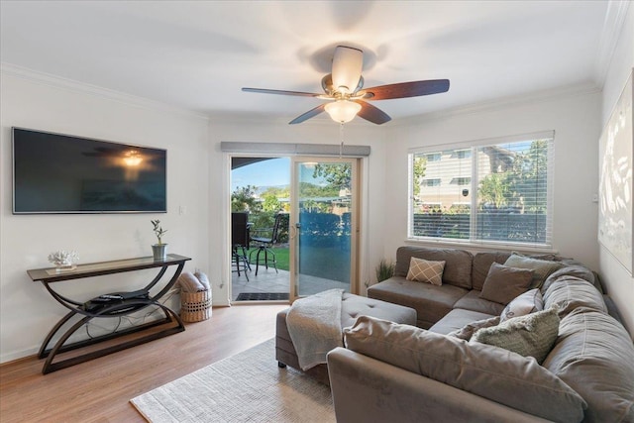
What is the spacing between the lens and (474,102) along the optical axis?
11.0 ft

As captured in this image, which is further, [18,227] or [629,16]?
[18,227]

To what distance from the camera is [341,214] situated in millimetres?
4258

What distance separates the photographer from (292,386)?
87.3 inches

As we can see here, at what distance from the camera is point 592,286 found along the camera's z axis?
1992 mm

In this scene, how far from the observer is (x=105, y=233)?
10.1 ft

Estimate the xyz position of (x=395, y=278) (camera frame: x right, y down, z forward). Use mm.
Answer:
(929, 795, 3523)

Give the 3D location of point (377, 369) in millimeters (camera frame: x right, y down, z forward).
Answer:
(249, 643, 1219)

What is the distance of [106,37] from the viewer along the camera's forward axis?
2.06m

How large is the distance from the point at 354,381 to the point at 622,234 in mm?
1632

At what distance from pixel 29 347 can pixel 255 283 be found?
293cm

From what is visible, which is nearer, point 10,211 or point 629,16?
point 629,16

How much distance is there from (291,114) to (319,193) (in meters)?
1.12

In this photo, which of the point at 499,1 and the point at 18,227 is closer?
the point at 499,1

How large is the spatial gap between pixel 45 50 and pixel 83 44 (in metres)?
0.37

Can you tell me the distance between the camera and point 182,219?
374cm

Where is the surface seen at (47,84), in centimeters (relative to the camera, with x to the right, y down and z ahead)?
(-245, -115, 271)

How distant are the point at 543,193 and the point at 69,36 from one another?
437 cm

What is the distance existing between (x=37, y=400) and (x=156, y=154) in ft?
7.91

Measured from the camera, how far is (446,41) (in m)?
2.09

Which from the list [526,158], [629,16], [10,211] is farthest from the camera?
[526,158]

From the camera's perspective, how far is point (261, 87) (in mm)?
2941

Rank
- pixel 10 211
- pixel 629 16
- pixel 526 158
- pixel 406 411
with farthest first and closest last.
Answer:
1. pixel 526 158
2. pixel 10 211
3. pixel 629 16
4. pixel 406 411
